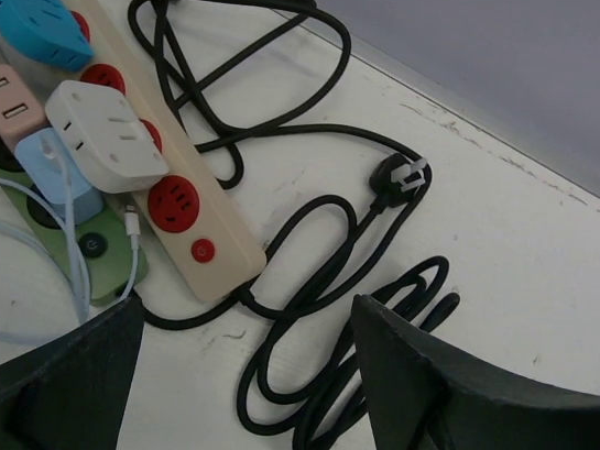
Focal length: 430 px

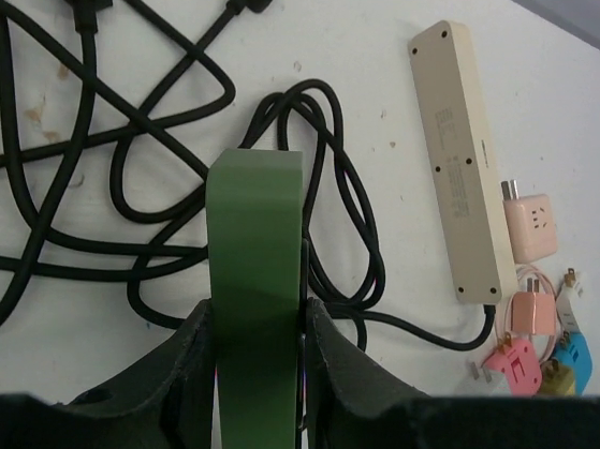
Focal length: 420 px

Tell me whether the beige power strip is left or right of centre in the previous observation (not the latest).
left
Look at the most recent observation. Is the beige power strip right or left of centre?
right
